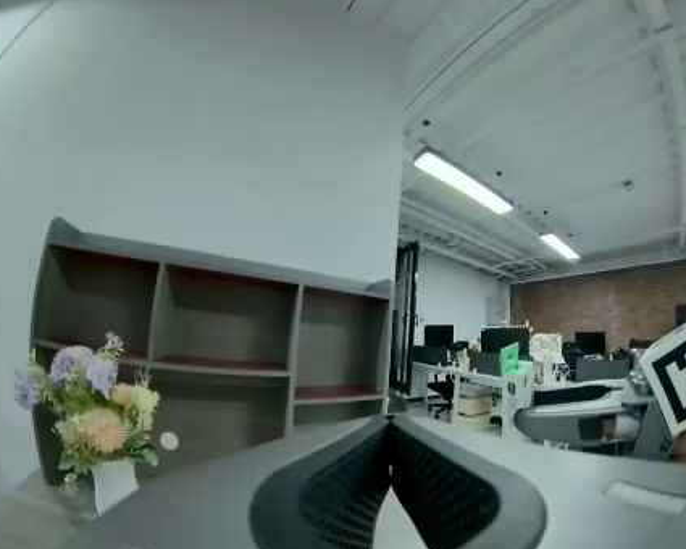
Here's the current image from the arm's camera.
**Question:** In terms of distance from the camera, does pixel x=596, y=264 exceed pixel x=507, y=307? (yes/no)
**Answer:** no

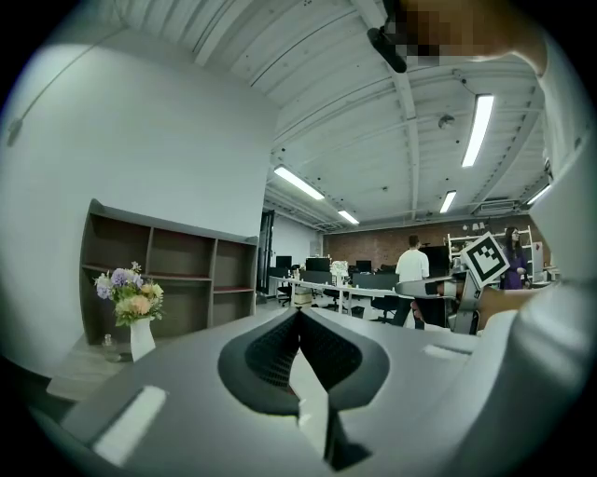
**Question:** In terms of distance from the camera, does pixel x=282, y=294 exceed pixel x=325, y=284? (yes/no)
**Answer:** yes

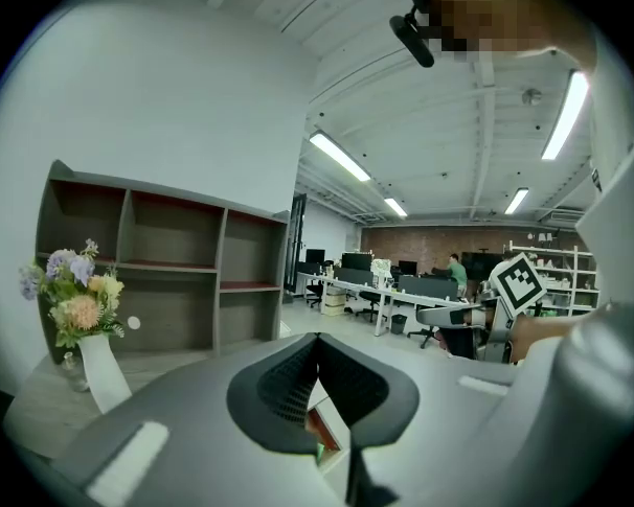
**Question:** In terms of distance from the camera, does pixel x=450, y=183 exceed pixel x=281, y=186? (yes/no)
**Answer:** yes

